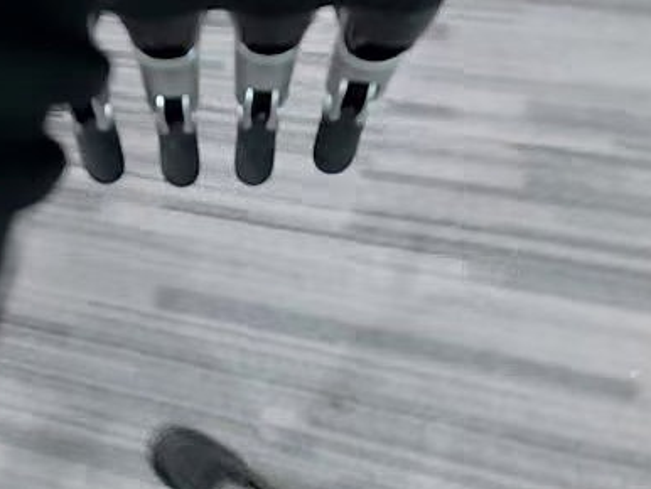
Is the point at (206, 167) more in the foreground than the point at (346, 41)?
no
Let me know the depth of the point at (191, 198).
About 60.7 cm.
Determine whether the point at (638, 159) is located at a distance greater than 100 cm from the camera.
no
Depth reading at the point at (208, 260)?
Looks like 58.3 cm.
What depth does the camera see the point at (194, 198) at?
I'd estimate 60.7 cm.
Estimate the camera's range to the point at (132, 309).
Somewhere near 56.0 cm.
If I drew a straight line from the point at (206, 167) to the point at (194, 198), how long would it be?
Close to 4.1 cm.
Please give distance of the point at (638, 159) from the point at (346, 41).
They're about 61.5 cm apart.
